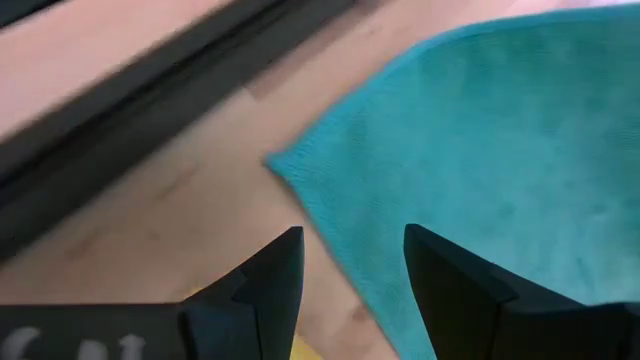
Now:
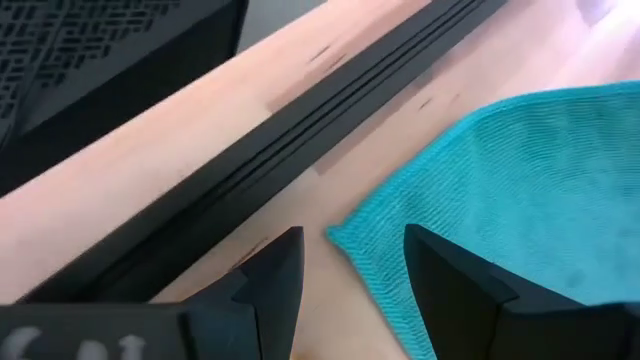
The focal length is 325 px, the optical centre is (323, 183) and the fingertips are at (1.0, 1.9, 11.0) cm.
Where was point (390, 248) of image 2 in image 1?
[333, 177]
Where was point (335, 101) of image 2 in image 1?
[267, 19]
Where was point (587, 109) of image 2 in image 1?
[523, 40]
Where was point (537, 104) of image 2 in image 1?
[480, 35]
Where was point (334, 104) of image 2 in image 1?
[266, 22]
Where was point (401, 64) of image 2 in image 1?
out of view
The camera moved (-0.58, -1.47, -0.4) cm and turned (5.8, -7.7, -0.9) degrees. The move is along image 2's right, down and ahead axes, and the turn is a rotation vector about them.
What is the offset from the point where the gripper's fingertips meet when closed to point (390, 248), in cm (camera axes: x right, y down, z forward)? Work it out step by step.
Match in image 1: (333, 177)
Lens distortion: small
Corrected for the turn = (333, 177) rotated by (-5.8, 7.7, 0.9) degrees = (377, 211)
Shift in y = 211 - 248 = -37 px
Pixels from centre = 211 - 183 = 28 px
Depth = (focal length * move down - pixels from centre * move ahead) / shift = (325 * (-1.47) - 28 * (-0.4)) / (-37) = (-477.75 - (-11.2)) / (-37) = -466.55 / (-37) = 12.6 cm
Right of the camera = (x - centre x) * depth / focal length = (390 - 323) * 12.6 / 325 = 2.6 cm
Down from the camera = (y - centre y) * depth / focal length = (248 - 183) * 12.6 / 325 = 2.5 cm
From the fingertips = (right, down, depth) - fingertips = (2.6, 2.5, 12.6) - (1.0, 1.9, 11.0) = (1.6, 0.6, 1.6) cm
Would the fingertips close on that exact spot? maybe
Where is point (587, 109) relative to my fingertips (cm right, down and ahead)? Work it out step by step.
Match in image 1: (523, 40)
Lens distortion: small
Corrected for the turn = (523, 40) rotated by (-5.8, 7.7, 0.9) degrees = (581, 70)
Shift in y = 70 - 109 = -39 px
Pixels from centre = 70 - 183 = -113 px
Depth = (focal length * move down - pixels from centre * move ahead) / shift = (325 * (-1.47) - (-113) * (-0.4)) / (-39) = (-477.75 - 45.2) / (-39) = -522.95 / (-39) = 13.4 cm
Right of the camera: about 11.1 cm
Down from the camera: about -3.1 cm
From the fingertips = (right, down, depth) - fingertips = (11.1, -3.1, 13.4) - (1.0, 1.9, 11.0) = (10.1, -5.0, 2.4) cm
Would the fingertips close on that exact spot? no
